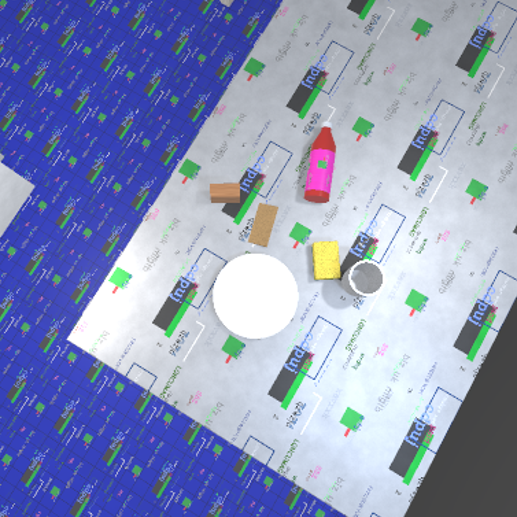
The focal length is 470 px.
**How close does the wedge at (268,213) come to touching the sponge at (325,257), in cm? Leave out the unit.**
11

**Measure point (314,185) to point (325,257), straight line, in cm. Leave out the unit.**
18

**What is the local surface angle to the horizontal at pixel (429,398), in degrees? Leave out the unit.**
0

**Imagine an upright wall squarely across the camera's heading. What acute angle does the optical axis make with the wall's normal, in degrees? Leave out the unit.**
81

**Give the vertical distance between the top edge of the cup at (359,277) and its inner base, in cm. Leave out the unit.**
10

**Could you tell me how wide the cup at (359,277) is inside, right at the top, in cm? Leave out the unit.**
7

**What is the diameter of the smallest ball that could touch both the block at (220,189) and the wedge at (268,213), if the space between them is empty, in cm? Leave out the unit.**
5

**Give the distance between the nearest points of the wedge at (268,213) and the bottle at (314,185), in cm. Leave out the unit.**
7

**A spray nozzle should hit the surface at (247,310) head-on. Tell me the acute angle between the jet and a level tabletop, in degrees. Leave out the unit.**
89

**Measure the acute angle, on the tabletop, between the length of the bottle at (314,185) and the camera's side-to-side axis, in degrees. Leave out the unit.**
81

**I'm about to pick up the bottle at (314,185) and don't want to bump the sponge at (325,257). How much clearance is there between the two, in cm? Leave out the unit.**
10

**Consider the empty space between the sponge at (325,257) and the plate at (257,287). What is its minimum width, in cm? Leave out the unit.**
5

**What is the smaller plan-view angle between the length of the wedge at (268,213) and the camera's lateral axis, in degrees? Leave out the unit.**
74

